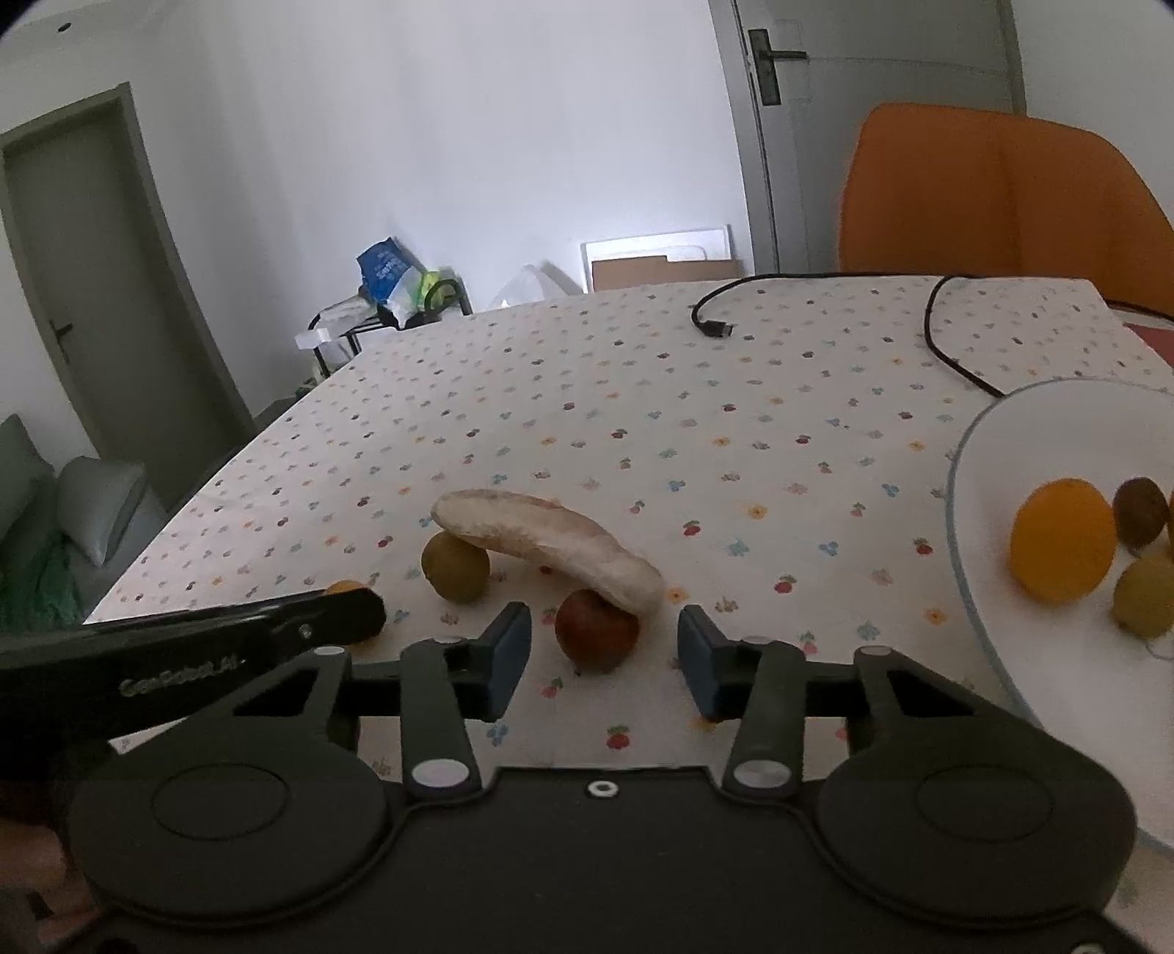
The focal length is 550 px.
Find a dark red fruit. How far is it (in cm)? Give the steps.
Location: (596, 632)
Edges: (555, 614), (629, 655)
Size in the image = sqrt((629 - 555)^2 + (655 - 614)^2) = 85 px
Actual size: about 2.6 cm
Distance = focal length * actual size / size in the image = 550 * 2.6 / 85 = 16.8 cm
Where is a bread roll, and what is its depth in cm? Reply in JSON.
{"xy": [547, 541], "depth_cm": 17.6}
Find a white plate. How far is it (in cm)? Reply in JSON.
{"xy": [1057, 426], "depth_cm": 16.0}
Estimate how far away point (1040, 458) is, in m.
0.156
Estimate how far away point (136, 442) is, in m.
1.767
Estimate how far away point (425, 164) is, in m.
1.543
